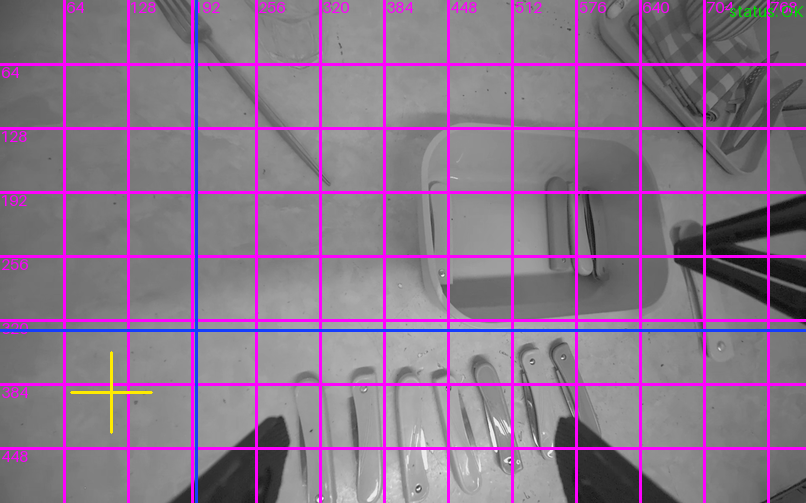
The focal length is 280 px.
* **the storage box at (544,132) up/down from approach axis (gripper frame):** Up: 3 in
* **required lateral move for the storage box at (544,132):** Right
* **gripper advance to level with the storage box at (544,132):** 8 in
